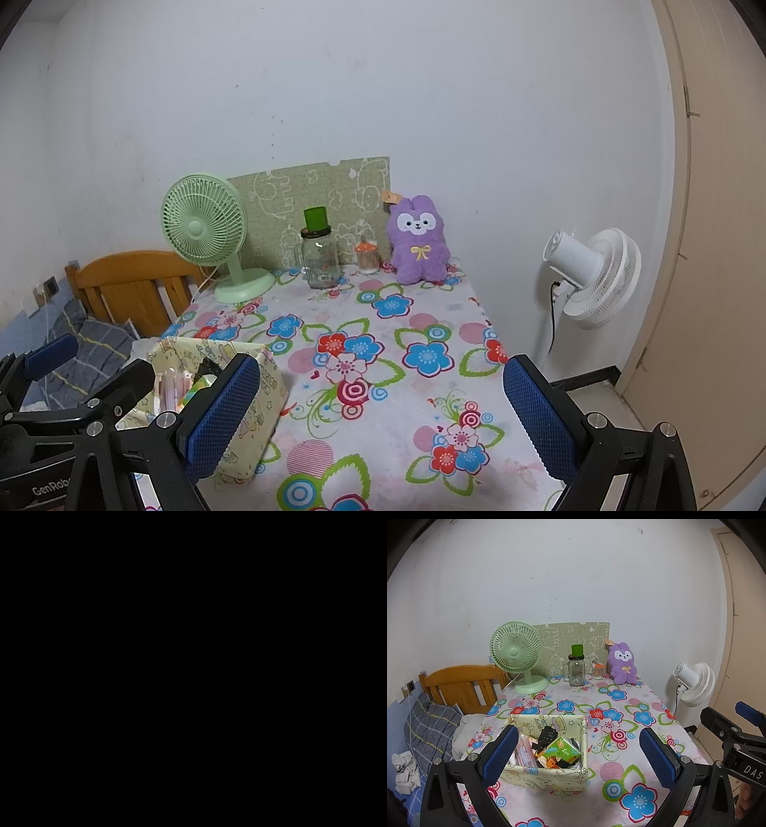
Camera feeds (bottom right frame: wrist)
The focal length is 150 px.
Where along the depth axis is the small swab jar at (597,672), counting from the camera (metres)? about 0.723 m
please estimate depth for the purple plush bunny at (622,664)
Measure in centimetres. about 66.5 cm
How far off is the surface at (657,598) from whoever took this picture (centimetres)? about 62.8 cm
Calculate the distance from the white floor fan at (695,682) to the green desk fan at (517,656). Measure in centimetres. about 92.3 cm
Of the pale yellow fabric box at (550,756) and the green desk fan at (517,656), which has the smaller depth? the pale yellow fabric box
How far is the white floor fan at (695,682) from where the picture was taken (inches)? about 25.4 in
